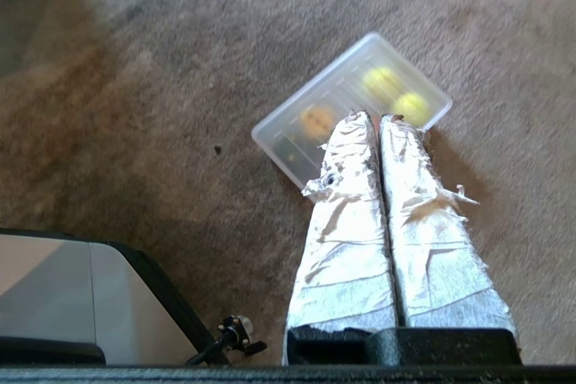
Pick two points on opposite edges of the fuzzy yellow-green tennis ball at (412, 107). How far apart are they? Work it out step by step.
True span: about 5.9 cm
Opposite edges: (398, 99), (430, 118)
Span in pixels = sqrt((430 - 398)^2 + (118 - 99)^2) = 37 px
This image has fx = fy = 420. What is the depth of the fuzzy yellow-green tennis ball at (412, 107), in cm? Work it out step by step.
Depth = focal length * true span / span in pixels = 420 * 5.9 / 37 = 67.0 cm
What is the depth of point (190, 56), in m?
0.735
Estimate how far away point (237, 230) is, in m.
0.646
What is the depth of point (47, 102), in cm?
69.9
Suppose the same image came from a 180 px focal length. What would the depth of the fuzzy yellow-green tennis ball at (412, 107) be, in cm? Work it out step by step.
Depth = focal length * true span / span in pixels = 180 * 5.9 / 37 = 28.7 cm
